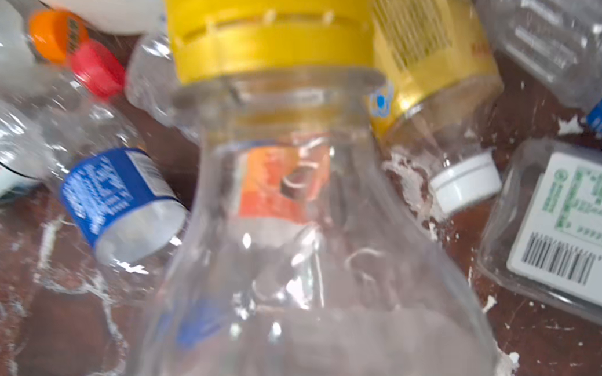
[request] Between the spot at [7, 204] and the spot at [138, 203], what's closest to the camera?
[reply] the spot at [138, 203]
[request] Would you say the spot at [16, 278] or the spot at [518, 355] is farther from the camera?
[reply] the spot at [16, 278]
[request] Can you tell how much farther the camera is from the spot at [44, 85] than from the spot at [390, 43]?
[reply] about 104 millimetres
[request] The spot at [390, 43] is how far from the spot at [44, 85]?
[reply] about 231 millimetres
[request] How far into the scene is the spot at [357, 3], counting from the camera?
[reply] about 69 millimetres
